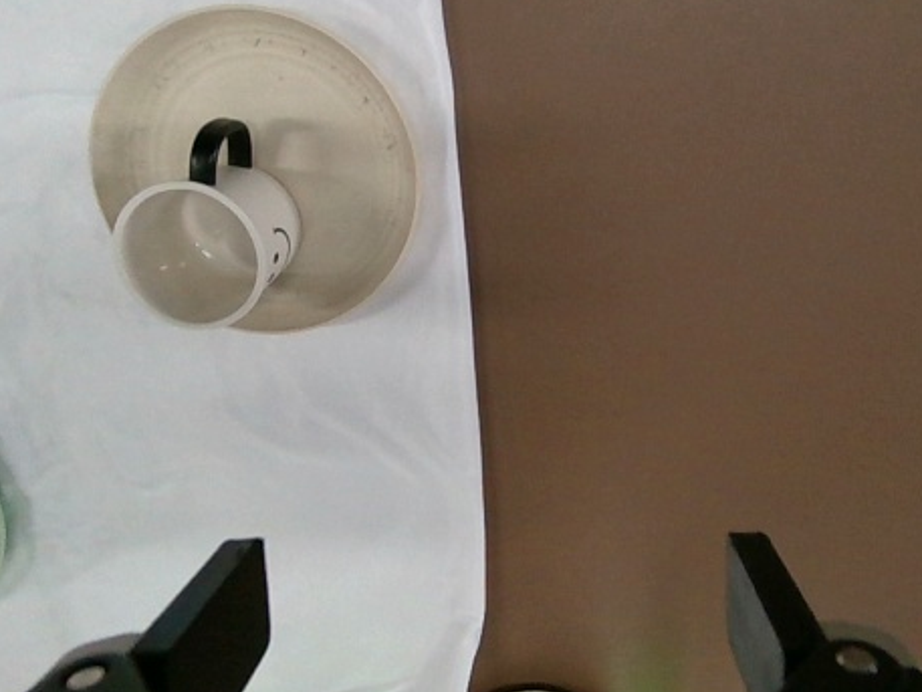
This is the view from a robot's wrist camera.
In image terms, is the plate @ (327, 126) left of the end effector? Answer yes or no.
Yes
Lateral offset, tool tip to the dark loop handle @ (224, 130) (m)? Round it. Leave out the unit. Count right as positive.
-0.19
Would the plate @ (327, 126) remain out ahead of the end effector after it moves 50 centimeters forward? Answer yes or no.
No
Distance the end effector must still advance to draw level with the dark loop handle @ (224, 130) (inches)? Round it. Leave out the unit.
13
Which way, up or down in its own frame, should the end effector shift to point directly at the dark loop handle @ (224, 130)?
up
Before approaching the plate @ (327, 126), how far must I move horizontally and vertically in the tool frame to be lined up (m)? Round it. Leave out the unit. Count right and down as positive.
(-0.14, -0.11)
